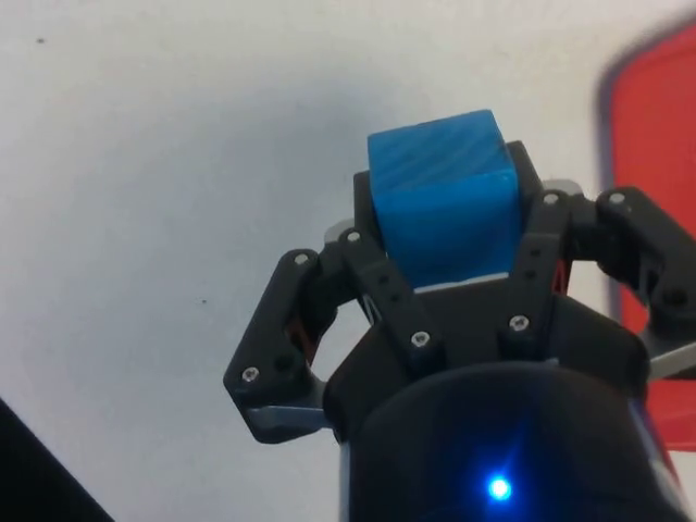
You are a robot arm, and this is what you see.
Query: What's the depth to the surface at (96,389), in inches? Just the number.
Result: 19.5
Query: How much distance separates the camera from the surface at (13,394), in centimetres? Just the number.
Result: 49.4
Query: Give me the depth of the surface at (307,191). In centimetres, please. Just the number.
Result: 39.5
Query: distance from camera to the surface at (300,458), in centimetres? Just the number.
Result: 56.2
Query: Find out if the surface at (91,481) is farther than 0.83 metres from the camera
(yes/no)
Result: No
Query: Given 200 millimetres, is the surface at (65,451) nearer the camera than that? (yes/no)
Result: No
